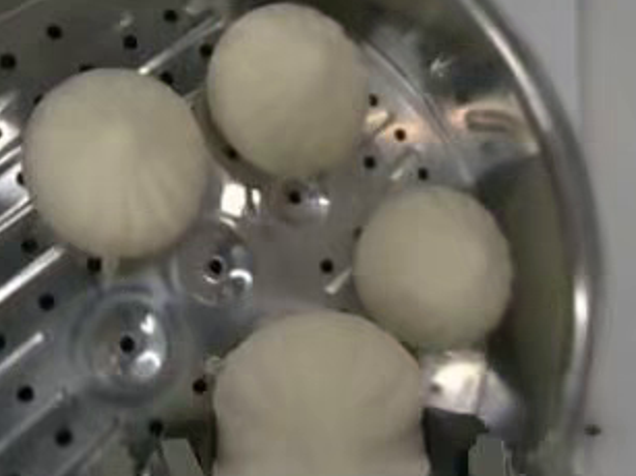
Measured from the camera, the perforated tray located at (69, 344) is 268 mm away.
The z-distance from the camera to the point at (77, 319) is 271 mm.
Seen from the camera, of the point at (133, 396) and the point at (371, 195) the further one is the point at (371, 195).
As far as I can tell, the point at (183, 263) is 288 mm from the camera.
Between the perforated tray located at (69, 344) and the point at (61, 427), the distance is 33 mm.
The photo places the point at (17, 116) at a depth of 286 mm.
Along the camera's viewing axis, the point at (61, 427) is 260 mm out.
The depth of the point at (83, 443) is 261 mm.
